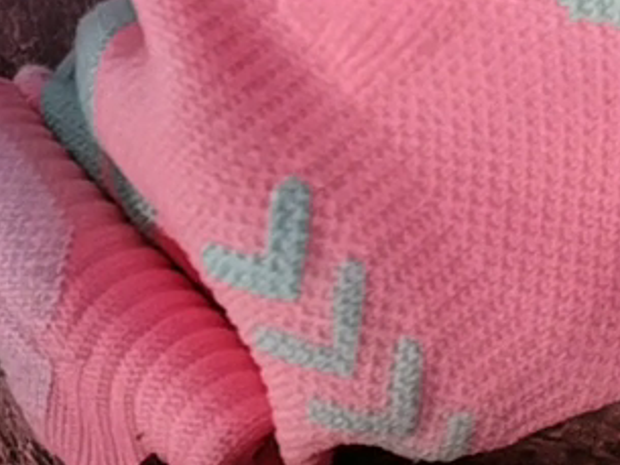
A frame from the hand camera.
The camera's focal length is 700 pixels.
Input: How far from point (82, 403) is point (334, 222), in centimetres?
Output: My estimate is 4.5 cm.
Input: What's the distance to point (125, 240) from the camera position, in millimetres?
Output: 89 mm from the camera.
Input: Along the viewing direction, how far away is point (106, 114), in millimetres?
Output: Approximately 85 mm.
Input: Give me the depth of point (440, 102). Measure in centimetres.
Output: 6.1 cm, roughly.
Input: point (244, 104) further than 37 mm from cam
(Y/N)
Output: Y
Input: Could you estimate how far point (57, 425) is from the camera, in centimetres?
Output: About 9.1 cm.
